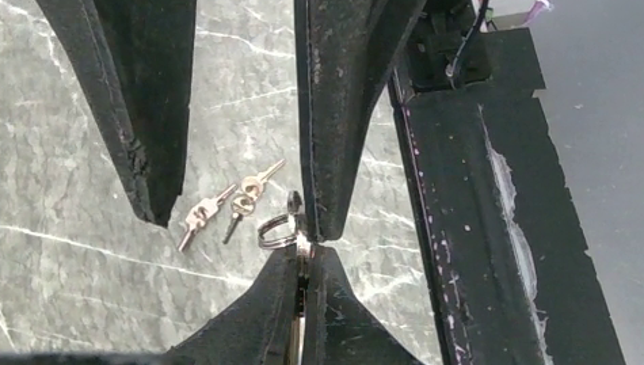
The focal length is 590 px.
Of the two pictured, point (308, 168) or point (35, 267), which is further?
point (35, 267)

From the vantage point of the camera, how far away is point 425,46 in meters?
0.521

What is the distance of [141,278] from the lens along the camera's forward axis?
0.482 m

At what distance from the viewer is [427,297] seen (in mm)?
449

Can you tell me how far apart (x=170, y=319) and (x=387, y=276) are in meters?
0.175

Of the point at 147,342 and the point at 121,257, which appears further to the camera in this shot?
the point at 121,257

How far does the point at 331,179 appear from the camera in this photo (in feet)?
0.353

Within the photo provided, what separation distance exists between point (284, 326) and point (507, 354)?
376 mm

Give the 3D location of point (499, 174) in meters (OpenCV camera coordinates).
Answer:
(0.146, -0.007, 0.478)

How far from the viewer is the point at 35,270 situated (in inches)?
19.51

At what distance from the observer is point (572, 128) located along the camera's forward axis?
0.486 meters

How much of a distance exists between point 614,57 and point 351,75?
19.32 inches

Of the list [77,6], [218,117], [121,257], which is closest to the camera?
[77,6]

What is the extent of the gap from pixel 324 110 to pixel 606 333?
1.312 feet

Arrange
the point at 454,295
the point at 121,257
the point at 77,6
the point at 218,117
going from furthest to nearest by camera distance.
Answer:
the point at 218,117
the point at 121,257
the point at 454,295
the point at 77,6

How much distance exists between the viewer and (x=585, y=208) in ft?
1.503

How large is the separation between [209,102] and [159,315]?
19.5cm

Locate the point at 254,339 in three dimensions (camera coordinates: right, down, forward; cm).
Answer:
(-1.0, 2.3, 8.5)

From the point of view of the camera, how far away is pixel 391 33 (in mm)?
124

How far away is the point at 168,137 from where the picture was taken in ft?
0.403

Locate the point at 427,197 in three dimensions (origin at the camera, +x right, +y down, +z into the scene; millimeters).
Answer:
(87, 12, 480)

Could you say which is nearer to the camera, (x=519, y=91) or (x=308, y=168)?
(x=308, y=168)

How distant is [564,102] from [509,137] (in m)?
0.060
